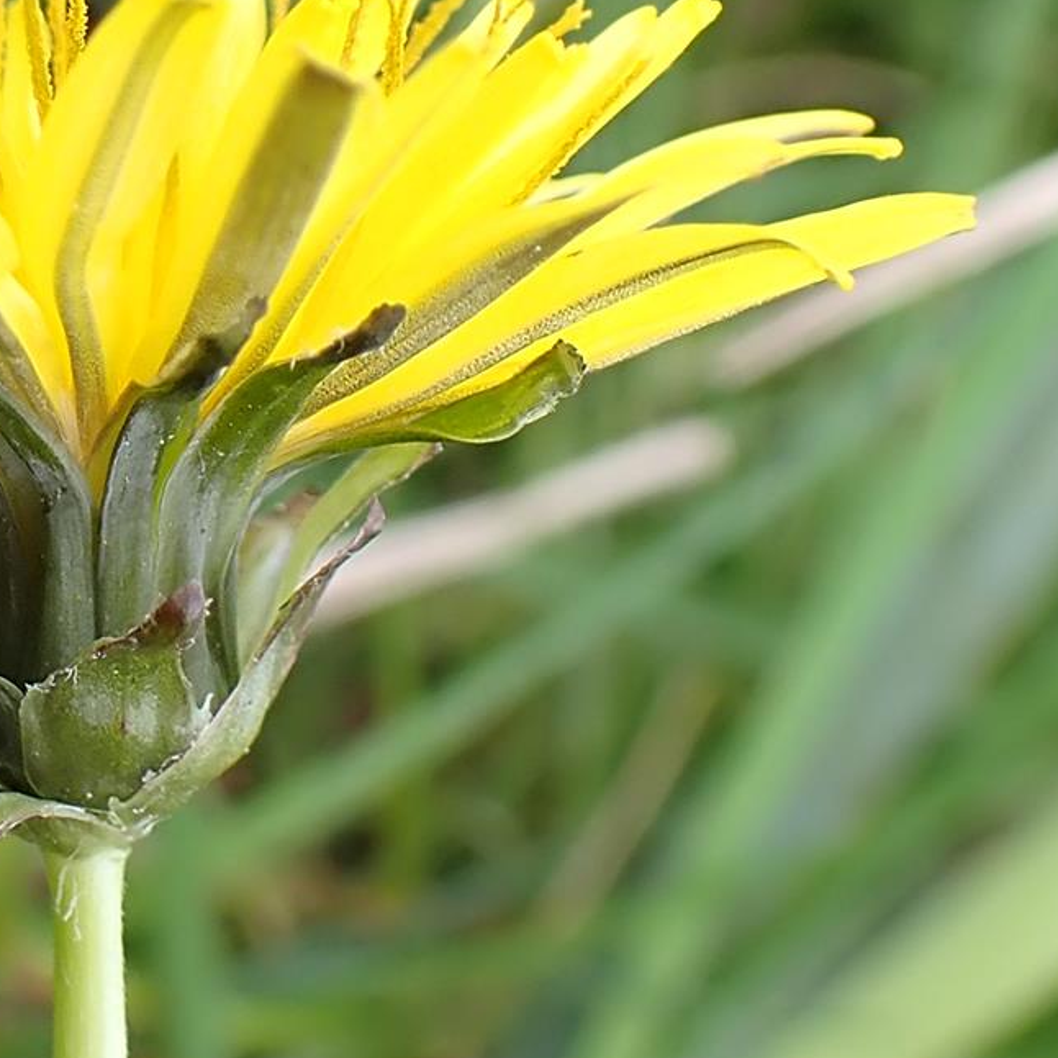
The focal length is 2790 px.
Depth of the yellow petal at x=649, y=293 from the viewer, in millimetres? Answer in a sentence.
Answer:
The distance from the camera to the yellow petal at x=649, y=293 is 66 millimetres.
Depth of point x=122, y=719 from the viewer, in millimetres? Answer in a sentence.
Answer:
The distance from the camera to point x=122, y=719 is 63 millimetres.
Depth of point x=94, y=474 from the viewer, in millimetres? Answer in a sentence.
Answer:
The distance from the camera to point x=94, y=474 is 66 millimetres.
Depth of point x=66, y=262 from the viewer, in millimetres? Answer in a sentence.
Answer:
The distance from the camera to point x=66, y=262 is 59 millimetres.
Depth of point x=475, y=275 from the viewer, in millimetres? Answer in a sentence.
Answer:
The distance from the camera to point x=475, y=275 is 61 millimetres.
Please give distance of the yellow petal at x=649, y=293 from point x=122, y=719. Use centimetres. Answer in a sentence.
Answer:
The straight-line distance between the yellow petal at x=649, y=293 and point x=122, y=719 is 1.6 centimetres.
